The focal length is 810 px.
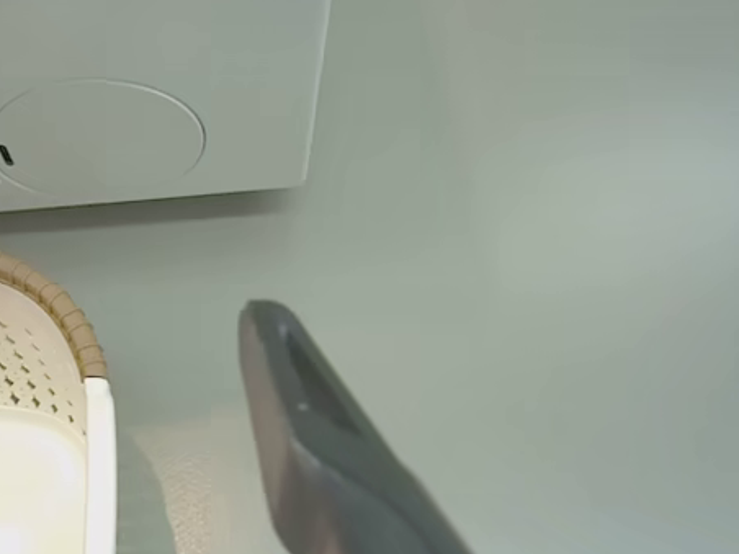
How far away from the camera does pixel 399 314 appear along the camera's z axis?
46.2 cm

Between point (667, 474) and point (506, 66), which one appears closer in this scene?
point (667, 474)

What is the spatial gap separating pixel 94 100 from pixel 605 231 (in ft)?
0.943

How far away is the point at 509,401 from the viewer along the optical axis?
44.5 cm

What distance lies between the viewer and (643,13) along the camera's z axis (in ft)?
1.866

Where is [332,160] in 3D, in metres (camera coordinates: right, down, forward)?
(-0.023, -0.070, 0.506)

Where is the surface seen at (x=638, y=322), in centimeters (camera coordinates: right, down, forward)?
(13.1, 2.4, 47.0)

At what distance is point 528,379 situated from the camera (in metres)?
0.451

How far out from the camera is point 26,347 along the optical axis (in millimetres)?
354

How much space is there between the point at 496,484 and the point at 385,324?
0.321 ft

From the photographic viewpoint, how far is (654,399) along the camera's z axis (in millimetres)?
452

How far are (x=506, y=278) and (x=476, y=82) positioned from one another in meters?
0.135

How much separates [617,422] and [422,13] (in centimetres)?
28.2

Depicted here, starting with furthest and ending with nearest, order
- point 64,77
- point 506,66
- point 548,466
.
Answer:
point 506,66
point 548,466
point 64,77

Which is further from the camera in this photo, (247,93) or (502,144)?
(502,144)

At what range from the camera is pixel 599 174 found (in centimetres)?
51.2

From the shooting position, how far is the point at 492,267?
0.480 metres

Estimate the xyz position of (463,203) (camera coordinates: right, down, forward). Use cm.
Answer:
(5.0, -4.2, 49.8)

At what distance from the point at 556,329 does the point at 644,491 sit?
0.088 metres

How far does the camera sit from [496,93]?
534 mm

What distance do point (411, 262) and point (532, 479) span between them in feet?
0.426

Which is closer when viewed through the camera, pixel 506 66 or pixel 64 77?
pixel 64 77

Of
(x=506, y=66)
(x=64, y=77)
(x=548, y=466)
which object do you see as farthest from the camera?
(x=506, y=66)
